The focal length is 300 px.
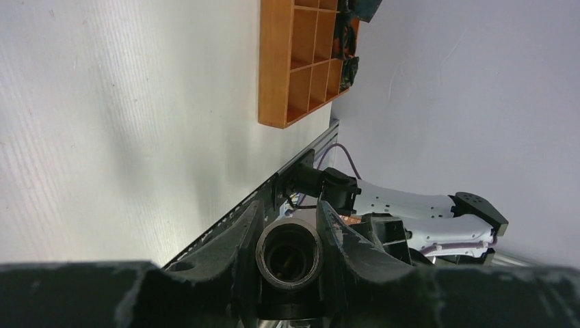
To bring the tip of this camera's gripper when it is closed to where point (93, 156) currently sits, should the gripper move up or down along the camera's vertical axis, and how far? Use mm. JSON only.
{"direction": "up", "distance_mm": 26}

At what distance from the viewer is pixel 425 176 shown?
0.859 m

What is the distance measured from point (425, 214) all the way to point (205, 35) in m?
0.488

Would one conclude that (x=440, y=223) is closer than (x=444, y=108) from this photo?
Yes

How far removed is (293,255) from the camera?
12.1 centimetres

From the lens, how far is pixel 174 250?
1.234 ft

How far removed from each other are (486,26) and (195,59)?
66.1 centimetres

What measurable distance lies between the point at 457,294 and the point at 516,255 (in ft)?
3.438

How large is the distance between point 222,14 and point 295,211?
0.495m

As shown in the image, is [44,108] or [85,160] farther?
[85,160]

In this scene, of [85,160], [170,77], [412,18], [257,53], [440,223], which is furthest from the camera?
[412,18]

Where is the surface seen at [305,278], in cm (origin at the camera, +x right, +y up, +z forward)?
(0.4, -4.2, 11.0)

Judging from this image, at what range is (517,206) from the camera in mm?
784

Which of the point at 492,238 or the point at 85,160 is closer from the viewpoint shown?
the point at 85,160

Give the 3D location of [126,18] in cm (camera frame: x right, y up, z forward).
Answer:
(-14.0, 12.2, 24.3)

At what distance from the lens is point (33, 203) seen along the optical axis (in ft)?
0.715

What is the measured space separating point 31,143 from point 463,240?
56.0cm

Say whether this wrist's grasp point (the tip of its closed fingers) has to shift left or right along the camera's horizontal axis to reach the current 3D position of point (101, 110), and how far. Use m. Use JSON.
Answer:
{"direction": "left", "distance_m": 0.160}

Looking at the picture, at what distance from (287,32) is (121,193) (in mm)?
285

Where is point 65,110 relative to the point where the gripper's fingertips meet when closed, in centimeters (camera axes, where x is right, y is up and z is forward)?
(-17.1, 6.0, 7.2)

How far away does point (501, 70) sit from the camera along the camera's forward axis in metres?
0.678

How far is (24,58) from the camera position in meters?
0.191

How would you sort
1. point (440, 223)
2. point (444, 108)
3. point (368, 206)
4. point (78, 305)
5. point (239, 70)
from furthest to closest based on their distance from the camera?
1. point (444, 108)
2. point (368, 206)
3. point (440, 223)
4. point (239, 70)
5. point (78, 305)

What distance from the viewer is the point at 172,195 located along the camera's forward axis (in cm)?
34.8

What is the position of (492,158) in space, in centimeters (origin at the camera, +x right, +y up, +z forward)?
(51.5, 1.6, 76.4)

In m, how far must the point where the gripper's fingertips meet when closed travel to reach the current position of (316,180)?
0.485

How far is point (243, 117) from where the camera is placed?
440mm
